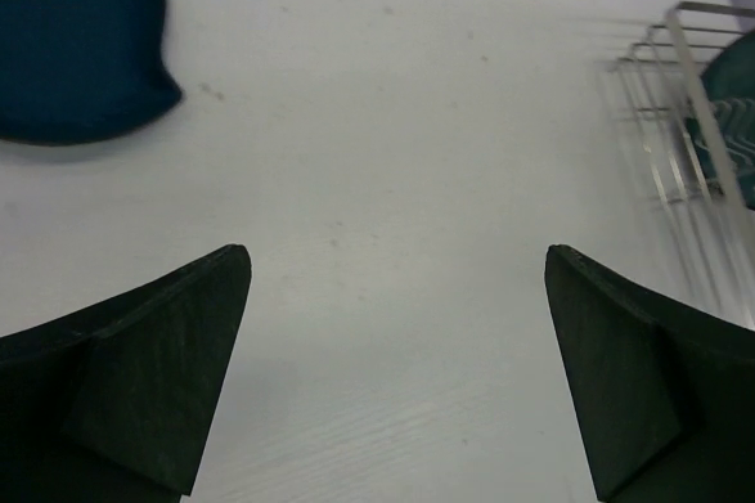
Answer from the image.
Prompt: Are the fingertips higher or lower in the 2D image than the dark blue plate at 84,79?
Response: Lower.

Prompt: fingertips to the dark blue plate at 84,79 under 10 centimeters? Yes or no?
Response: No.

